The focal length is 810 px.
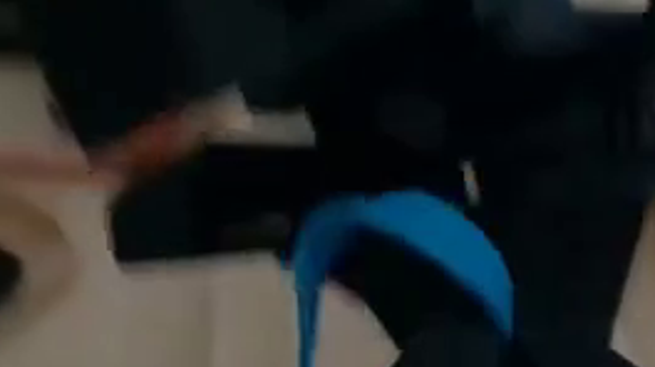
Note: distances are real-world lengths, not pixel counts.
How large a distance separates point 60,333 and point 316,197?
26.0cm

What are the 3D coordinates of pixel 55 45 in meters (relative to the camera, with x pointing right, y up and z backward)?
(-0.041, 0.021, -0.127)

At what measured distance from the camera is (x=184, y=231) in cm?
19.1

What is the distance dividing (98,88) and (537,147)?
2.97 inches

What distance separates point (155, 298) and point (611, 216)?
11.70 inches

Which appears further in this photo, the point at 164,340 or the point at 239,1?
the point at 164,340

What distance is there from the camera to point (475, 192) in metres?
0.151

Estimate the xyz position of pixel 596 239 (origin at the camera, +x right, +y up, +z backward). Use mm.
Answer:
(55, -11, -159)

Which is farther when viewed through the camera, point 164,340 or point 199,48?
point 164,340

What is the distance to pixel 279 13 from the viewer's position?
11.5 cm

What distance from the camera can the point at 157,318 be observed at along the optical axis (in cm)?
40.8

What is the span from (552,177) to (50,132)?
403 millimetres

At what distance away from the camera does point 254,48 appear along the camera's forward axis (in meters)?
0.114

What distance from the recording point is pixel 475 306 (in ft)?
0.311

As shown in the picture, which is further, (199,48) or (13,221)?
(13,221)

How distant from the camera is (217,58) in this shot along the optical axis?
112mm

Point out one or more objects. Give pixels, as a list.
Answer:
- blue band [445,234]

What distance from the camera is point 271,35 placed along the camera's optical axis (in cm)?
11.5
